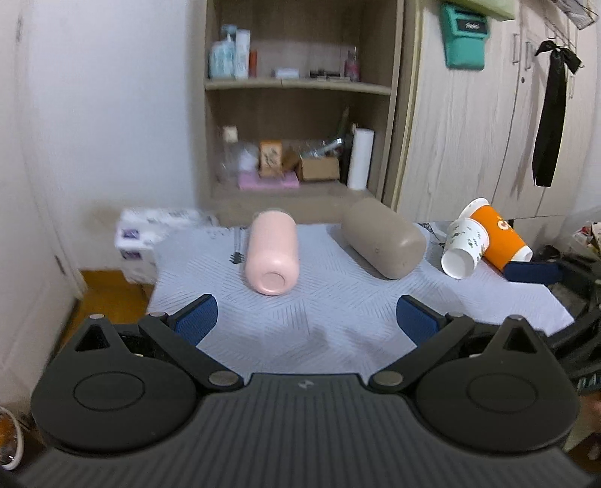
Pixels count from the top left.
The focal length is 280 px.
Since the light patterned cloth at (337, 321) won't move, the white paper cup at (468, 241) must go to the left in the image to meet it.
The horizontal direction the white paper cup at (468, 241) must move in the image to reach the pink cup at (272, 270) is left.
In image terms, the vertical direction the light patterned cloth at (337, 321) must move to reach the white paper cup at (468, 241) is up.
